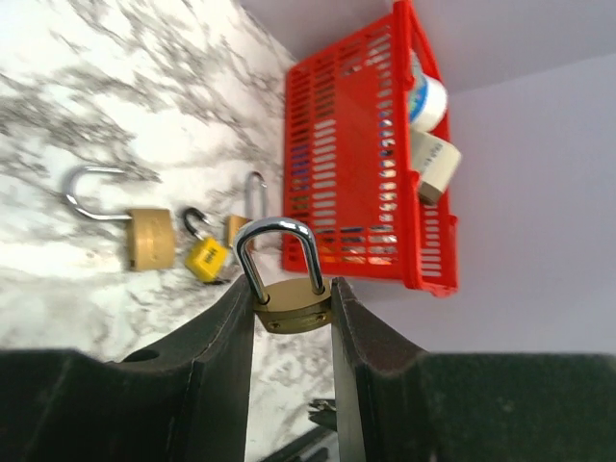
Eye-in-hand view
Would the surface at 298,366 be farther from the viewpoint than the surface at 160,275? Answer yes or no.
no
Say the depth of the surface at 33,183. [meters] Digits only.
0.322
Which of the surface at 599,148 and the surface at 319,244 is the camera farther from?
surface at 599,148
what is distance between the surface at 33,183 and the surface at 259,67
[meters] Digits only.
0.423
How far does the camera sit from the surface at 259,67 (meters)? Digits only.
0.635
